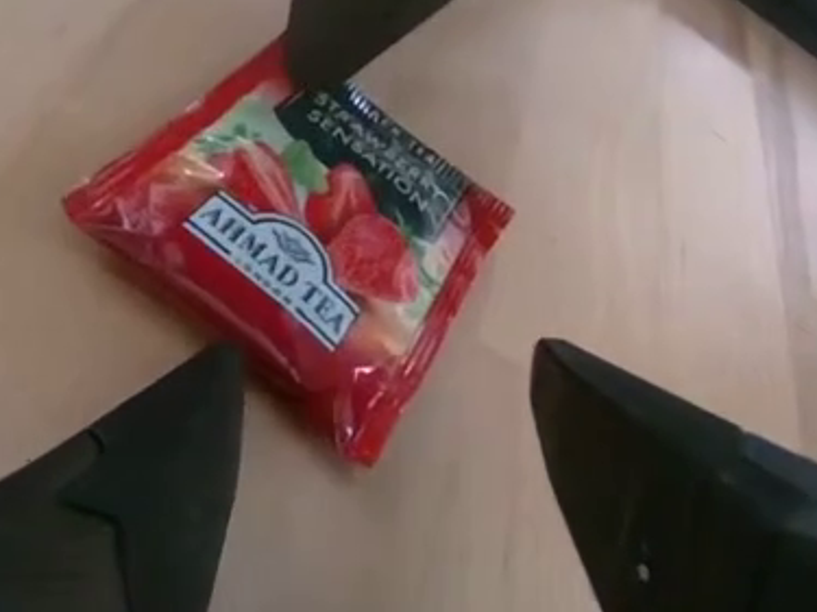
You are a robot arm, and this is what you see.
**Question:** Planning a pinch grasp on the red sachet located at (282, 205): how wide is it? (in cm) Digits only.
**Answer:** 6.3

